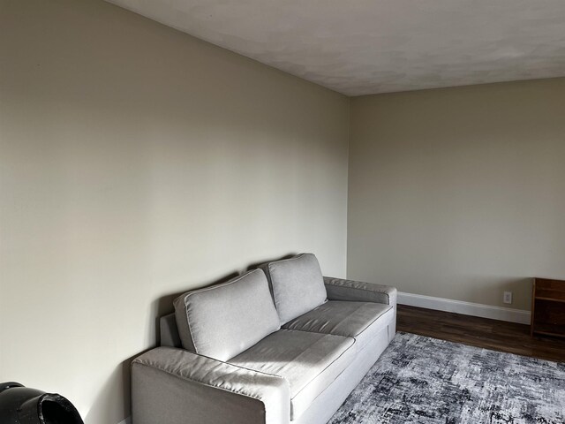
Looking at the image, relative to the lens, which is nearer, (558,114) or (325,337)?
(325,337)

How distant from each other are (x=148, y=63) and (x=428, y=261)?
3622 millimetres

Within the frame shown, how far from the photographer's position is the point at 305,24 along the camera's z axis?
2607 mm

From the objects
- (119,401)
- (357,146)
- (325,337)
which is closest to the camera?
(119,401)

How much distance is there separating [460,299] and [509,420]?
210 cm

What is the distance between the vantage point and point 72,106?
215 cm

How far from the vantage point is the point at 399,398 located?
2.89 metres

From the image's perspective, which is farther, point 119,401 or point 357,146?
point 357,146

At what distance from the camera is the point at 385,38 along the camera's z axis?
9.39 feet

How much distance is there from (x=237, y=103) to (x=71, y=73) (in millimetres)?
1365

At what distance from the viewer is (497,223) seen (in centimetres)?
438

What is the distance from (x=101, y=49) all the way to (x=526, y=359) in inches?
151

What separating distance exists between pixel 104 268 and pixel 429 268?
3.61 metres

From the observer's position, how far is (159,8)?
237cm

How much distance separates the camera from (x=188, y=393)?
85.8 inches

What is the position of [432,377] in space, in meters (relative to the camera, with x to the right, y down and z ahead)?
(1.12, 1.24, 3.18)

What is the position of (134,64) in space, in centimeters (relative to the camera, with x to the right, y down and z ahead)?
(-86, -85, 245)

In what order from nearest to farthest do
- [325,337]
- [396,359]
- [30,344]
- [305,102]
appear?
[30,344] → [325,337] → [396,359] → [305,102]

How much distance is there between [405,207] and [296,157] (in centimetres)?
157

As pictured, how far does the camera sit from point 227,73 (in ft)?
10.4

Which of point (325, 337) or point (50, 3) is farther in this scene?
point (325, 337)

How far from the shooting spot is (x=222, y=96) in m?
3.13

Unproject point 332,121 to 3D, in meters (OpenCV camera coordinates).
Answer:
(0.56, -1.02, 4.75)
